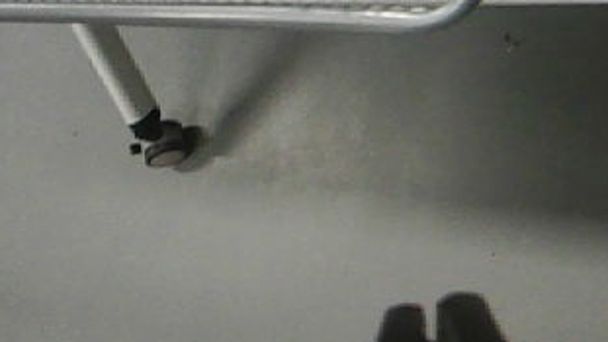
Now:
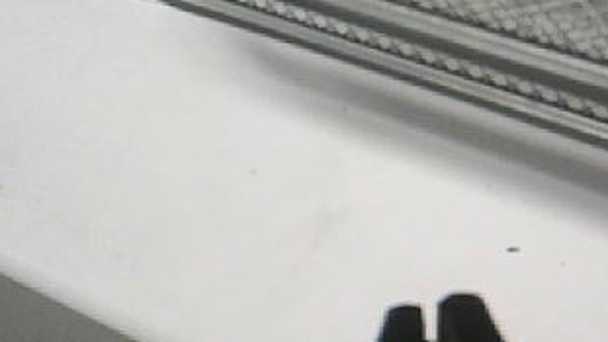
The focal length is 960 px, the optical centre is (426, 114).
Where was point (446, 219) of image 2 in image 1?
out of view
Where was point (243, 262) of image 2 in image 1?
out of view
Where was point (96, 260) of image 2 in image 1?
out of view
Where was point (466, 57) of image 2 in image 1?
out of view
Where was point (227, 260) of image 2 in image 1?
out of view
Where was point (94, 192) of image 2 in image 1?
out of view
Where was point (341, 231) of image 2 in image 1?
out of view
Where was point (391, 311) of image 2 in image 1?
on the gripper
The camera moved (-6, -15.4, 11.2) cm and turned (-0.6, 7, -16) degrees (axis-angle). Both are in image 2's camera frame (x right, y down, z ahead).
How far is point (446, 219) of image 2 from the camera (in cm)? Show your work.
In image 1: out of view, so can't triangulate
Depth by eye ≈ 25.4 cm
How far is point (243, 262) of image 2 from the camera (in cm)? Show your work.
In image 1: out of view, so can't triangulate
Depth by eye ≈ 27.1 cm
